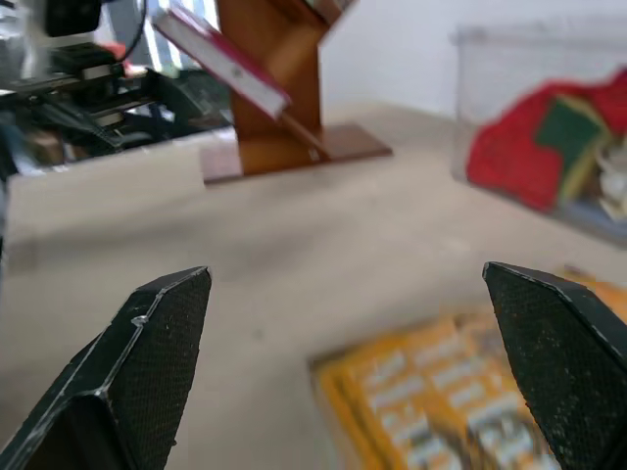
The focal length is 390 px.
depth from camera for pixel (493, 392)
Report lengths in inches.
8.3 in
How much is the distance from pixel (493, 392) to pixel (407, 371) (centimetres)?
4.7 cm
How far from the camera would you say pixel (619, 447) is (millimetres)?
59 mm
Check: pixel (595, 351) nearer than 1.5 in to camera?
No
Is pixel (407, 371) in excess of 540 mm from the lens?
No
